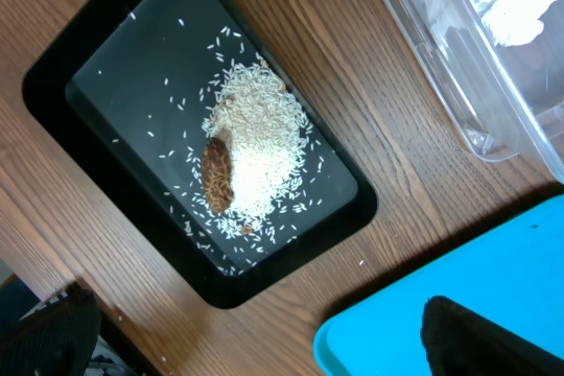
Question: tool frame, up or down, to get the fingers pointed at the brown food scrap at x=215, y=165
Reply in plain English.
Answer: To aim directly at the brown food scrap at x=215, y=165, the end effector must shift, in its own frame, down.

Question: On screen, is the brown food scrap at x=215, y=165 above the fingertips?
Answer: Yes.

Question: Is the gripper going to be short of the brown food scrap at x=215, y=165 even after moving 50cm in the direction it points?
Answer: no

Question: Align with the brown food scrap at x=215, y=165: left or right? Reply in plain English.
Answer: With respect to the fingers, the brown food scrap at x=215, y=165 is located on the left.

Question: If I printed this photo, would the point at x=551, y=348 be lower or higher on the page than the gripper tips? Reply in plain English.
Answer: In the photo, the point at x=551, y=348 appears lower than the gripper tips.

